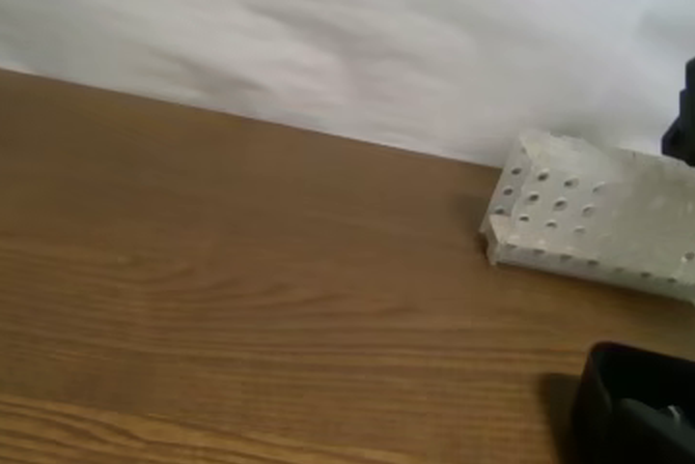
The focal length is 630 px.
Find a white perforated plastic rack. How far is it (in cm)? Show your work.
Position in the image: (609, 215)
Edge pixels: (612, 283), (638, 152)
Size in the image = √((638 - 612)² + (283 - 152)²) = 134 px
Real size ≈ 10.2 cm
Distance = focal length × real size / size in the image = 630 × 10.2 / 134 = 48.0 cm
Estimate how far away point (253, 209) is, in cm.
48.7
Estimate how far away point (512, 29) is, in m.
0.581
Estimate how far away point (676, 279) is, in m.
0.482
